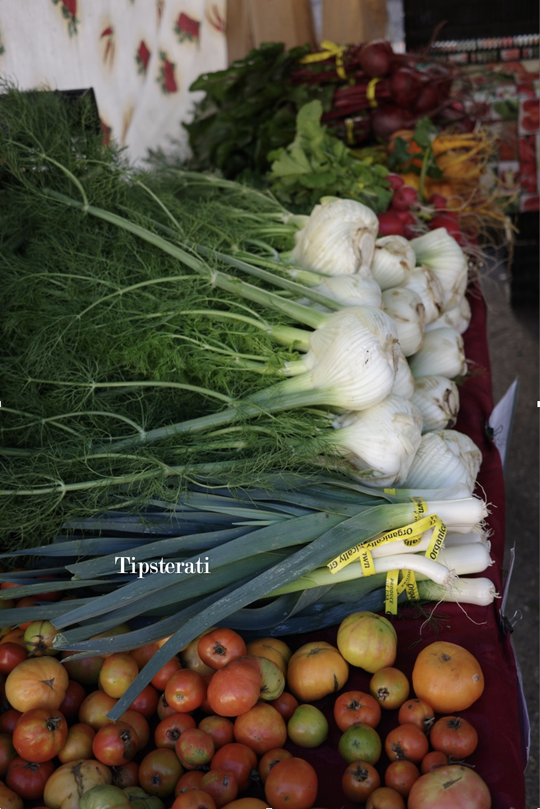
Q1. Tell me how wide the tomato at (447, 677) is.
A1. Probably around 74 millimeters.

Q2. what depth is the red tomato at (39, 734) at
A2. Maybe 934 millimeters.

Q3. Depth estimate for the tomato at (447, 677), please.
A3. I'd say 972 millimeters.

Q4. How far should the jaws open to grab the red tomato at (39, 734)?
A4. Maybe 57 millimeters.

